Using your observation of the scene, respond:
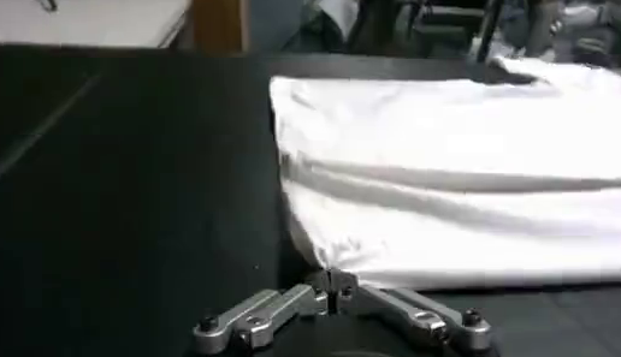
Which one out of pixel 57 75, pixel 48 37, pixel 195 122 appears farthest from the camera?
pixel 48 37

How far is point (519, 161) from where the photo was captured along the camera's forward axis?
1.114 ft

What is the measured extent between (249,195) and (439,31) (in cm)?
142.7

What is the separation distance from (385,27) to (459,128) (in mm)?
1329

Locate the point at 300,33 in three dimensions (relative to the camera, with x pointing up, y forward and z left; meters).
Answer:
(1.391, 3.806, 0.098)

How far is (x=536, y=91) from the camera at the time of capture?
0.505 m

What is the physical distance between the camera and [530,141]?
38.3 centimetres

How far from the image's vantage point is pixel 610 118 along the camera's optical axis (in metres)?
0.446

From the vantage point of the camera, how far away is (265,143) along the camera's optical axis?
379 mm

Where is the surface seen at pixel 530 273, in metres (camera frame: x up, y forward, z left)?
(-0.057, 0.235, -0.131)

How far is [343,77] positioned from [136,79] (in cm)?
26.1

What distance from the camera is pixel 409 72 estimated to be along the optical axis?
56.4cm

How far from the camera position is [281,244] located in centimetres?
26.9

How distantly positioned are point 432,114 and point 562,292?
230 millimetres

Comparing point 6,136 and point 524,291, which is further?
point 6,136

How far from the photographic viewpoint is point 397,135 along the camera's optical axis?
0.366m

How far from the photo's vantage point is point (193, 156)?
35.2cm

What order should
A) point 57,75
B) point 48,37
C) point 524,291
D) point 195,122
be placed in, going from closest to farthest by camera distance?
point 524,291
point 195,122
point 57,75
point 48,37

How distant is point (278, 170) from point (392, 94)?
0.194 metres

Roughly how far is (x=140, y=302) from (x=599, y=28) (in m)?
2.380

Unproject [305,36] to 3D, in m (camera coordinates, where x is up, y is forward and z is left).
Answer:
(1.321, 3.706, 0.050)

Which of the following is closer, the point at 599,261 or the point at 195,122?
the point at 599,261

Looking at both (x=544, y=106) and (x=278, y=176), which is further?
(x=544, y=106)
